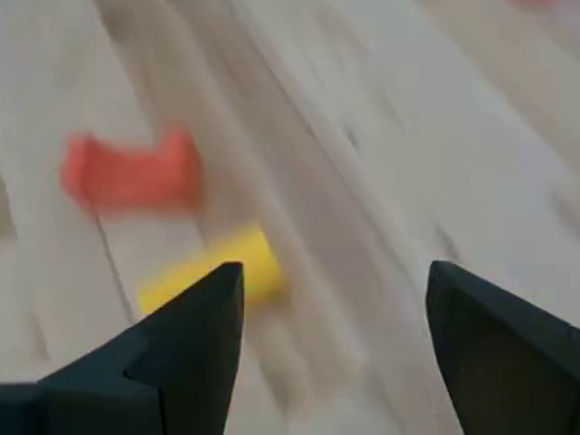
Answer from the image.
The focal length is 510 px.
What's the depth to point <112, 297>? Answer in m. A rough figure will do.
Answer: about 0.25 m
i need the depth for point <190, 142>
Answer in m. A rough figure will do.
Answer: about 0.25 m
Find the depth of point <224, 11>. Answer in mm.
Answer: about 310 mm
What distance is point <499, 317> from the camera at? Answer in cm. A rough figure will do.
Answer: about 8 cm
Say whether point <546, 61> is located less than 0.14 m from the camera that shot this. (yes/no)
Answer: no
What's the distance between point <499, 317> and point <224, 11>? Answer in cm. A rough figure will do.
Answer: about 28 cm
